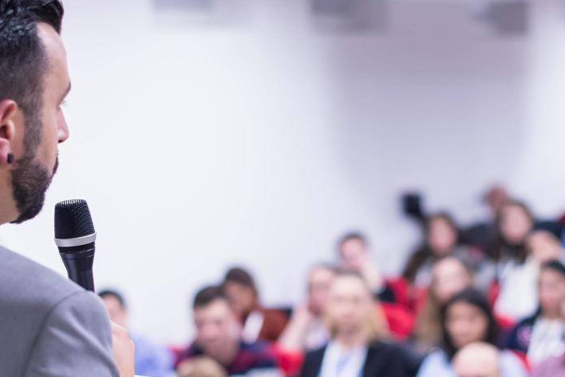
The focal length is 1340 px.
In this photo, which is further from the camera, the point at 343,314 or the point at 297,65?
the point at 297,65

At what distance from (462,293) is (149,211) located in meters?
2.46

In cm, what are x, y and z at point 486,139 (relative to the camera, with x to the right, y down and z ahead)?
(160, -38, 1048)

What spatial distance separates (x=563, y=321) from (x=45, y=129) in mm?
4753

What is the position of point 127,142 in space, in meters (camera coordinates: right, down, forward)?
(-0.85, -0.25, 7.41)

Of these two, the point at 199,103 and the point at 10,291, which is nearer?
the point at 10,291

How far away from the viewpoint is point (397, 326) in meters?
7.20

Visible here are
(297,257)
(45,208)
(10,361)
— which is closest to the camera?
(10,361)

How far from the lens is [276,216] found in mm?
8450

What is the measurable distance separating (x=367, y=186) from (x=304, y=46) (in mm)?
1120

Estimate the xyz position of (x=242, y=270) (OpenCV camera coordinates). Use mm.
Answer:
(-216, 443, 7220)

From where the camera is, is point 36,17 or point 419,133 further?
point 419,133

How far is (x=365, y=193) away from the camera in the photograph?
920 cm

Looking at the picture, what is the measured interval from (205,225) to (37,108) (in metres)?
6.58

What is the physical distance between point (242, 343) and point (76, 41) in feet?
6.15

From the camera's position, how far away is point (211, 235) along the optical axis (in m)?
7.97

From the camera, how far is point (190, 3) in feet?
26.7

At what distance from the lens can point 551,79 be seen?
11406 mm

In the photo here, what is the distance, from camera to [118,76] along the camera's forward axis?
7346 mm

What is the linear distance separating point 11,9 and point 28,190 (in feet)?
0.61

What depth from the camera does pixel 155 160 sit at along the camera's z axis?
760 cm

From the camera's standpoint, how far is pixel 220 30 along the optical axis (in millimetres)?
8148

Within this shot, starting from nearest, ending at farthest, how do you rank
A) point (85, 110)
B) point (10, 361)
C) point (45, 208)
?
1. point (10, 361)
2. point (45, 208)
3. point (85, 110)
